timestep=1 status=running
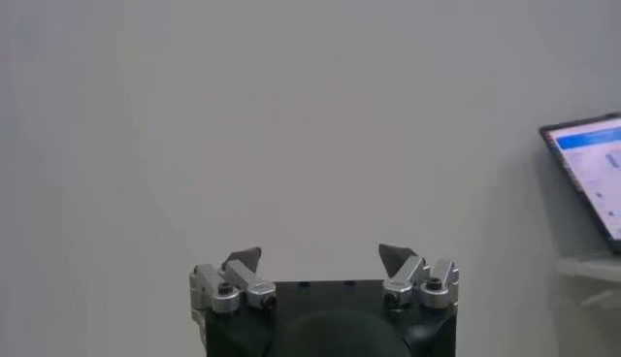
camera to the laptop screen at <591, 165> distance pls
562mm.
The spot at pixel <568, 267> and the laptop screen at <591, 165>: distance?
187mm.
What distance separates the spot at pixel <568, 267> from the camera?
535mm.
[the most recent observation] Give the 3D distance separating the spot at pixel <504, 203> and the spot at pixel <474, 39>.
335mm.
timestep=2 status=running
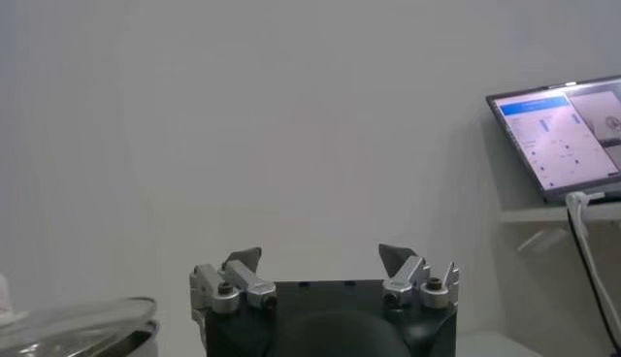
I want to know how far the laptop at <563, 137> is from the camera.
637mm.
